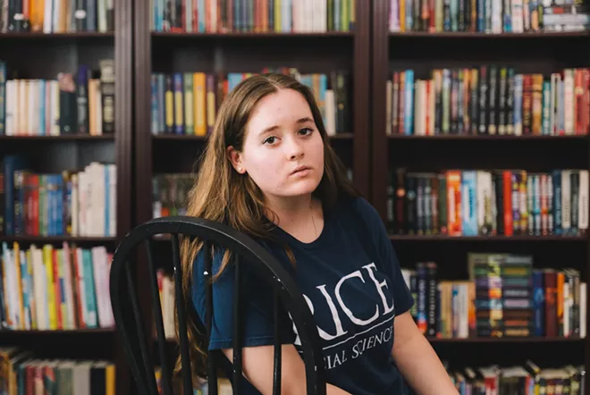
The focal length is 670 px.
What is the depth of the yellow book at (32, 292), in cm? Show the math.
Endpoints: (30, 247), (34, 329)
True size ≈ 30.7 cm
Apparent size = √((34 − 30)² + (329 − 247)²) = 82 px
Distance from the camera = focal length × true size / apparent size = 670 × 30.7 / 82 = 250.8 cm
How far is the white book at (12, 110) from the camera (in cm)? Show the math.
Endpoints: (12, 79), (11, 135)
True size ≈ 20.9 cm
Apparent size = √((12 − 11)² + (135 − 79)²) = 56 px
Distance from the camera = focal length × true size / apparent size = 670 × 20.9 / 56 = 250.1 cm
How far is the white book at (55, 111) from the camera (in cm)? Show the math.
Endpoints: (55, 80), (54, 135)
True size ≈ 20.9 cm
Apparent size = √((55 − 54)² + (135 − 80)²) = 55 px
Distance from the camera = focal length × true size / apparent size = 670 × 20.9 / 55 = 254.6 cm
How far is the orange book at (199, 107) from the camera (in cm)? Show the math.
Endpoints: (199, 72), (200, 135)
True size ≈ 23.8 cm
Apparent size = √((200 − 199)² + (135 − 72)²) = 63 px
Distance from the camera = focal length × true size / apparent size = 670 × 23.8 / 63 = 253.1 cm
